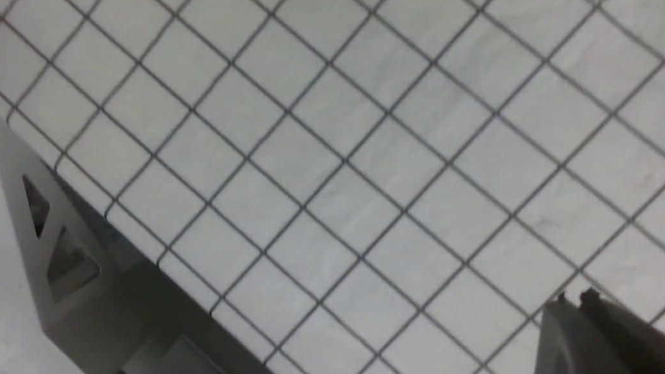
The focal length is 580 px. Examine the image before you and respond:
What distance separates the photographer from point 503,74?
339 mm

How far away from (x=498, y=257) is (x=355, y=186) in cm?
9.5

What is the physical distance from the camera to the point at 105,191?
0.395 metres

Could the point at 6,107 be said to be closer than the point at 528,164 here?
No

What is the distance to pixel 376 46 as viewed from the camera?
355mm

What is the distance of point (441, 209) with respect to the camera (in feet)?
1.136

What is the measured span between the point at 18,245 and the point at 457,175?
352 mm

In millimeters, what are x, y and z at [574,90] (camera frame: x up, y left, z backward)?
(55, -138, -330)

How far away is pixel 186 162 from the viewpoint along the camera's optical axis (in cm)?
38.2

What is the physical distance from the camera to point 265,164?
0.371 m

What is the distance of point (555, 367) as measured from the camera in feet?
0.299

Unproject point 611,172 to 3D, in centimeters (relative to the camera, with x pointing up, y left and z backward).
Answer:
(0.8, -15.7, -32.6)

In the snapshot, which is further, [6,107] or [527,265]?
[6,107]

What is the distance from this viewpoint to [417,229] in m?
0.349

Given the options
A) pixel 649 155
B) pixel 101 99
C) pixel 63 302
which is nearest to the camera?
pixel 649 155

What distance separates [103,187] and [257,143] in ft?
0.363

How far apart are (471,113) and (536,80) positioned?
0.134ft

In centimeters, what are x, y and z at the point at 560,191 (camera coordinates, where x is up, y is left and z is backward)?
(-0.2, -13.1, -33.2)

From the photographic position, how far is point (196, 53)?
0.381 metres

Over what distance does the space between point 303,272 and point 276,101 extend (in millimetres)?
109

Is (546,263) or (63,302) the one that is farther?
(63,302)

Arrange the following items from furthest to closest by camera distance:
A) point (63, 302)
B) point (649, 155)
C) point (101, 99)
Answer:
point (63, 302)
point (101, 99)
point (649, 155)

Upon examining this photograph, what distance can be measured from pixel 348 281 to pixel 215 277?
0.287 feet
